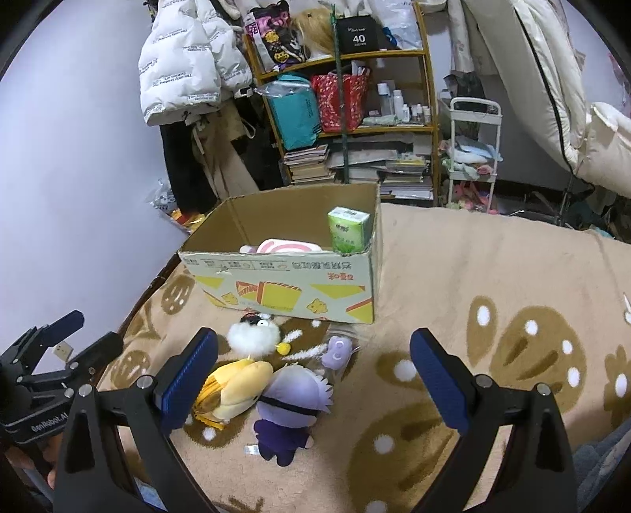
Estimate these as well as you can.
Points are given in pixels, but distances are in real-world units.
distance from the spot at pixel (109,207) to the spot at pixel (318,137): 1017 mm
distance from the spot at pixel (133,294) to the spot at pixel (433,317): 1288 mm
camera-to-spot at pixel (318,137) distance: 953 mm
